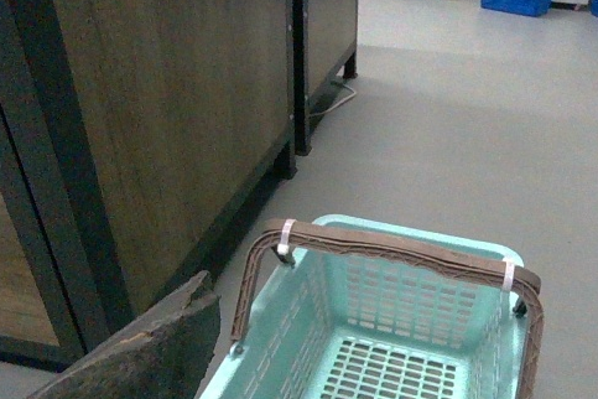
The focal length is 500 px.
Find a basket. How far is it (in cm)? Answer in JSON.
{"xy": [383, 362], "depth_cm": 70.3}
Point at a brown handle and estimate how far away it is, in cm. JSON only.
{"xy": [450, 263], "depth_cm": 42.7}
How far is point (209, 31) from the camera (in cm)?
70.0
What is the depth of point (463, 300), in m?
0.665
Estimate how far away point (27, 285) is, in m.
0.558
